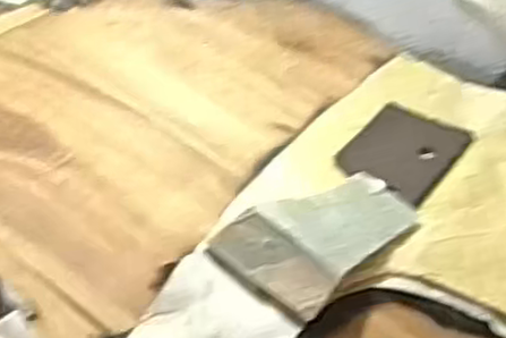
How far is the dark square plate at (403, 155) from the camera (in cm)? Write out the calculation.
Edge pixels: (335, 163), (472, 136)
True span ≈ 14.1 cm
Apparent span = √((472 − 335)² + (163 − 136)²) = 140 px
Focal length ≈ 760 px
Distance from the camera = focal length × true span ÷ apparent span = 760 × 14.1 ÷ 140 = 76.5 cm
